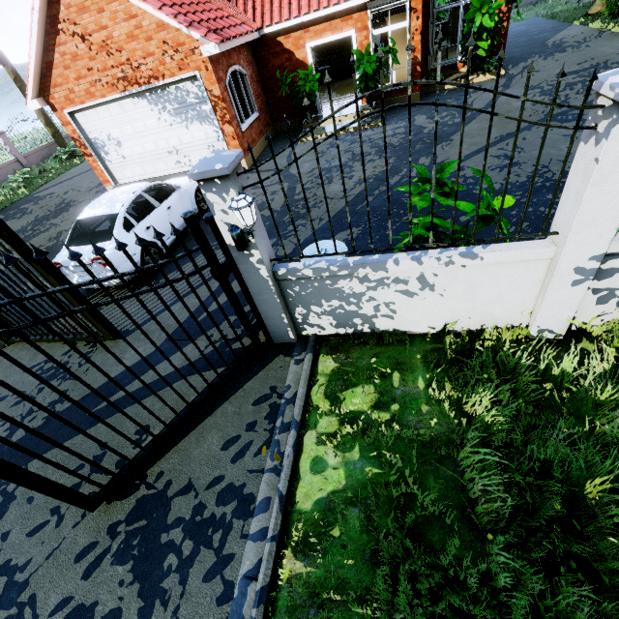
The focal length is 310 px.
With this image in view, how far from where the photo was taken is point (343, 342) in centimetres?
438

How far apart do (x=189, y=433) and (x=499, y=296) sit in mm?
4049

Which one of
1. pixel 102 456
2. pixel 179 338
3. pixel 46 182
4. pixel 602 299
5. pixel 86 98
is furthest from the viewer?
pixel 46 182

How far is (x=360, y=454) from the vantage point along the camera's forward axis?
3.26 meters

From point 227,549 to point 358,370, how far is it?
90.5 inches

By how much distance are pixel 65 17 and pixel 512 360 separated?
13299mm

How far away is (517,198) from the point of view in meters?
5.81

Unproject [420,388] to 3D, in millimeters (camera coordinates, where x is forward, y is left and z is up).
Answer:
(3631, -1299, -925)

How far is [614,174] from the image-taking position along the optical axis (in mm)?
2371

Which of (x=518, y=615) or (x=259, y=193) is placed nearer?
(x=518, y=615)

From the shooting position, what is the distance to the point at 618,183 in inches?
94.8

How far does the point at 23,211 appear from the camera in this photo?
13.7 meters

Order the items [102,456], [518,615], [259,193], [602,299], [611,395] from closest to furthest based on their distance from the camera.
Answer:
[518,615] → [611,395] → [602,299] → [102,456] → [259,193]

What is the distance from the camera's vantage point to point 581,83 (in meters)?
9.26

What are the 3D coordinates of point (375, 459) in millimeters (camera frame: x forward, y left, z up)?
(3189, -683, -1550)

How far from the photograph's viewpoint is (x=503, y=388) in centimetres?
324

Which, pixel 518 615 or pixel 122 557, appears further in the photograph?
pixel 122 557

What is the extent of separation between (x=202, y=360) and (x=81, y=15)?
10.5m

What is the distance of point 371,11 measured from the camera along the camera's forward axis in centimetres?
1019

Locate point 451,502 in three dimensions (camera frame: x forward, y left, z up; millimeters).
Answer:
(2791, -1278, -1740)

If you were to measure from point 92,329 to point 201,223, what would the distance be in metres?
4.03

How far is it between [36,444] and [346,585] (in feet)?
14.6

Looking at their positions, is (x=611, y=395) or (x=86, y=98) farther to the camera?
(x=86, y=98)
